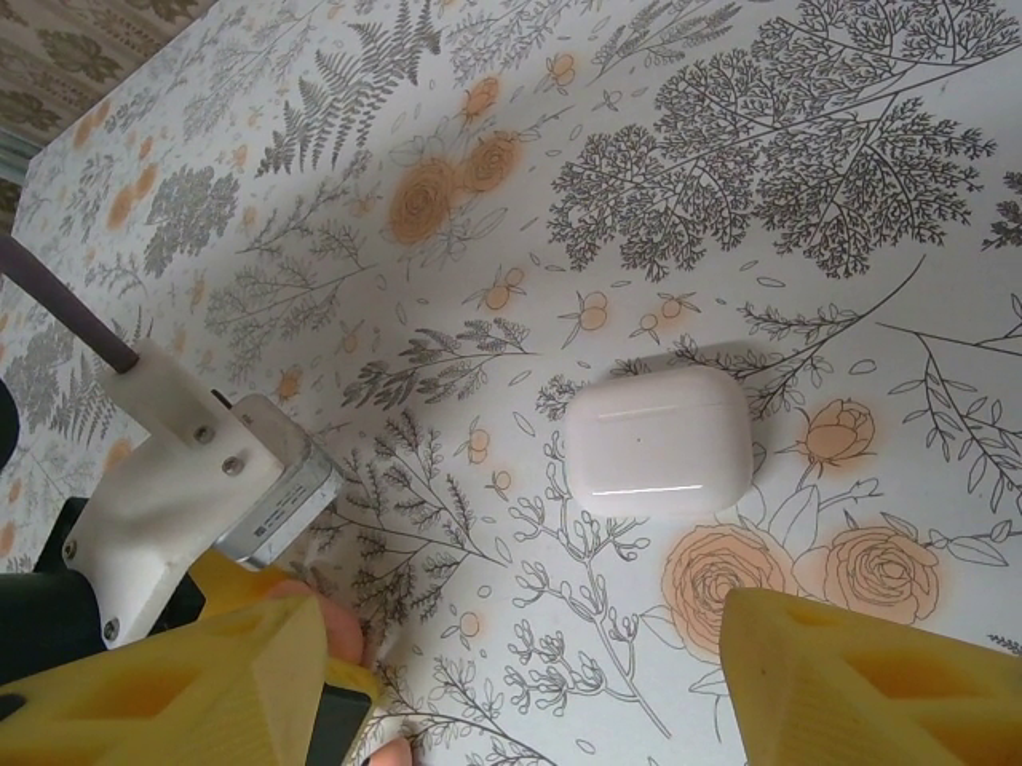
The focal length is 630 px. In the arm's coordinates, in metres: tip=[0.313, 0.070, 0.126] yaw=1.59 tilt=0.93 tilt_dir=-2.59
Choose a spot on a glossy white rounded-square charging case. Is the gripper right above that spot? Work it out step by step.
Glossy white rounded-square charging case: pixel (657, 444)
Where the gripper would land: (739, 604)
Error right in the image: about -0.013 m
Error up in the image: about 0.045 m
Image right, in the arm's axes = (cos(yaw), sin(yaw)) = (cos(1.59), sin(1.59)) = (-0.019, 1.000)
Image up, in the arm's axes = (-sin(yaw), cos(yaw)) = (-1.000, -0.019)
Move = error right * image right + error up * image up = -0.013 * (-0.019, 1.000) + 0.045 * (-1.000, -0.019) = (-0.045, -0.014) m
New position = tip + move = (0.313, 0.070) + (-0.045, -0.014) = (0.268, 0.056) m
Distance to move = sqrt((-0.045)^2 + (-0.014)^2) = 0.047 m
Lined up (within 0.02 m)? 0.047 >= 0.02, so no
